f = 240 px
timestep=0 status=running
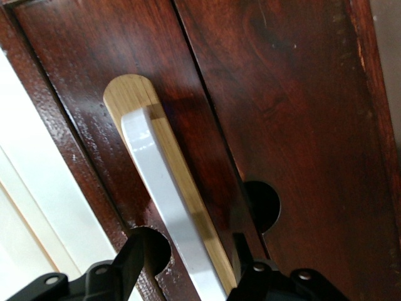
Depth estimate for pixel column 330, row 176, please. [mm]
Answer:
167
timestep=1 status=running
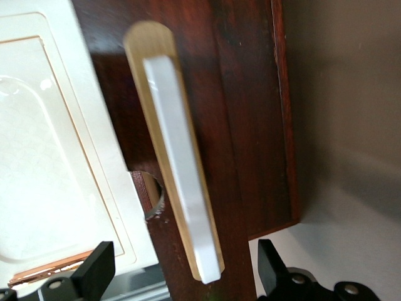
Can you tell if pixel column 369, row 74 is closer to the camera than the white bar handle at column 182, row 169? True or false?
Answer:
False.
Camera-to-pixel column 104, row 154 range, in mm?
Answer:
274
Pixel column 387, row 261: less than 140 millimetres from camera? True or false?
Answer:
False.
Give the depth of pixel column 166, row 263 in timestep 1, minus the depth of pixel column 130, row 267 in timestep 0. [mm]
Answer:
43
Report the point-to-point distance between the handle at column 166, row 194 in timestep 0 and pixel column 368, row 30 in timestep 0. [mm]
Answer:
155
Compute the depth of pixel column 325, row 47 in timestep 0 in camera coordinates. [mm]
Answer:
146
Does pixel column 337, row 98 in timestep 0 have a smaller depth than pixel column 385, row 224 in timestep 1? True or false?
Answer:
True.
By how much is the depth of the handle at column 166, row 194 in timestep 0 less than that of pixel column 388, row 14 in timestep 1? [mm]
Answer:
30
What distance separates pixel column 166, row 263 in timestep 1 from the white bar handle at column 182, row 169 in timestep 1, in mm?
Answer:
81
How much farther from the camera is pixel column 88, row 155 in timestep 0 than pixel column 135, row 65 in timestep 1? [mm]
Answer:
25
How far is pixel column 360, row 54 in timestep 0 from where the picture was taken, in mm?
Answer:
150
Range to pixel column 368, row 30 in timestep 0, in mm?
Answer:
147
